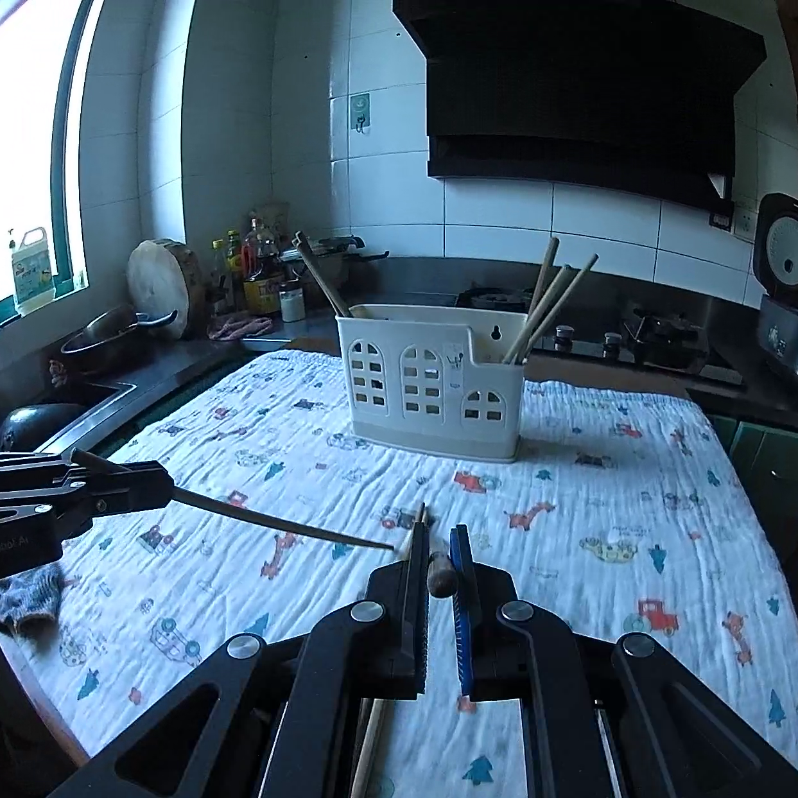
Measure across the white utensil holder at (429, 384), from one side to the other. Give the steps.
Actual size ≈ 15.6 cm
Edges: (422, 452), (433, 307)
Size in the image = √((433 − 422)² + (452 − 307)²) = 145 px
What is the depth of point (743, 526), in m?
0.304
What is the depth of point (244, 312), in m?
0.944
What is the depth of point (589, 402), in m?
0.530
